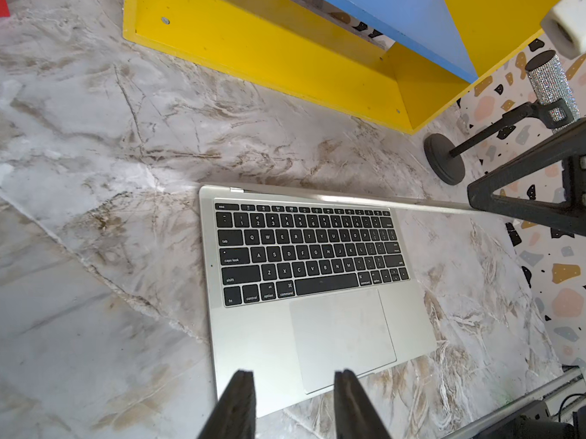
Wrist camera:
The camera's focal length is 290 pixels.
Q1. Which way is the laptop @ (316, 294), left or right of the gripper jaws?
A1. Right

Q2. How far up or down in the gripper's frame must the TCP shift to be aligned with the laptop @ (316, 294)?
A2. Down: 13.0 cm

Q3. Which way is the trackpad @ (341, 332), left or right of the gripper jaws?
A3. Right

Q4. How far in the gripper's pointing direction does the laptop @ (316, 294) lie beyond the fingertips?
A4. Approximately 19.9 cm

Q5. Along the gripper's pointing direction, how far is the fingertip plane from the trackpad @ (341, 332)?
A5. Approximately 18.1 cm

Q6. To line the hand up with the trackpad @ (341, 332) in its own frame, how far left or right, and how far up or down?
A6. Right: 5.1 cm, down: 16.7 cm

